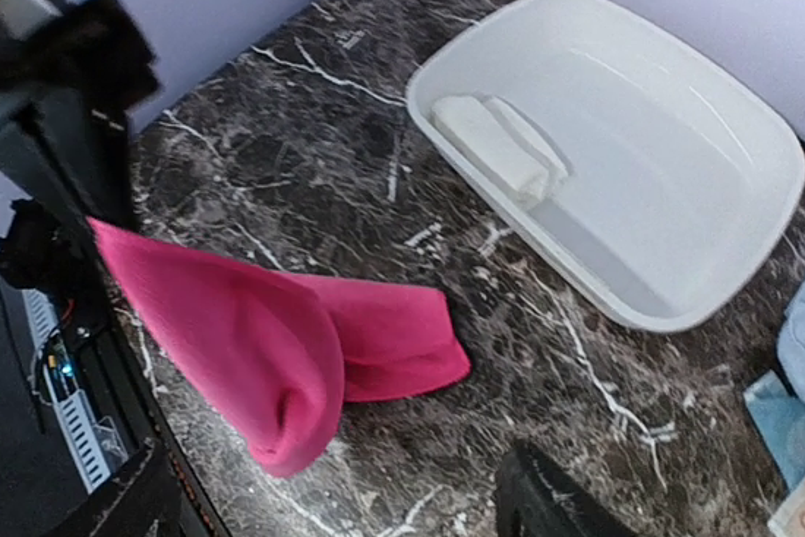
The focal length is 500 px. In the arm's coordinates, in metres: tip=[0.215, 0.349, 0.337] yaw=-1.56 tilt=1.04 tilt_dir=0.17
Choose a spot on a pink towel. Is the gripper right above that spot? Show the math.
Pink towel: at (277, 347)
Going straight down, the gripper lands at: (444, 492)
Gap right in the picture ≈ -0.065 m
Gap up in the picture ≈ 0.071 m
Picture right, in the arm's axes = (cos(yaw), sin(yaw)) = (cos(-1.56), sin(-1.56)) = (0.011, -1.000)
Picture up, in the arm's axes = (-sin(yaw), cos(yaw)) = (1.000, 0.011)
Move = gap right × picture right + gap up × picture up = -0.065 × (0.011, -1.000) + 0.071 × (1.000, 0.011) = (0.070, 0.066) m
Target = tip + move = (0.215, 0.349) + (0.070, 0.066) = (0.285, 0.415) m
Length of the move = √(0.070² + 0.066²) = 0.096 m
Lined up (within 0.02 m)? 0.096 ≥ 0.02, so no
